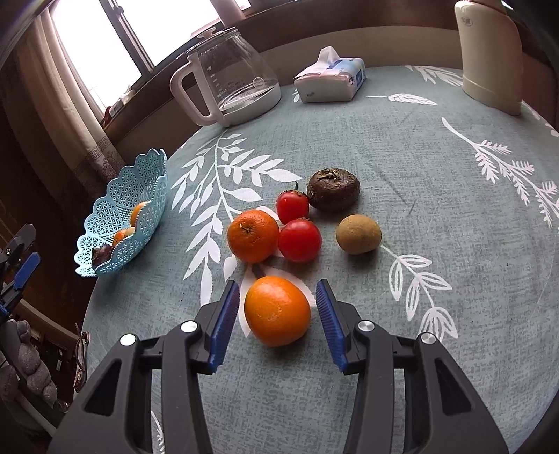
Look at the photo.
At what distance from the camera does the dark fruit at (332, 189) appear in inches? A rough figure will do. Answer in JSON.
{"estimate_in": 6}
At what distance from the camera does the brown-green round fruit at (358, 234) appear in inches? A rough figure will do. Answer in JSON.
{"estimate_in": 5}
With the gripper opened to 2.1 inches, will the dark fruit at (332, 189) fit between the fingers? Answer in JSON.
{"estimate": true}
